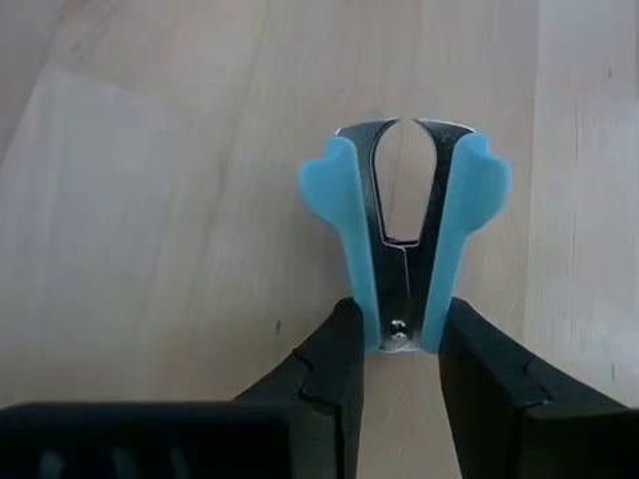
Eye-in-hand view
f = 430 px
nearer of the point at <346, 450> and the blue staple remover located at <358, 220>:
point at <346, 450>
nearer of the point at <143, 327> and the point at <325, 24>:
point at <143, 327>
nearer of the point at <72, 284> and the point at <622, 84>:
point at <72, 284>
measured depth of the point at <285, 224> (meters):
0.110
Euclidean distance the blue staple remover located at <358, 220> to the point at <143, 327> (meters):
0.053
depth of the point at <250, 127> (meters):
0.114
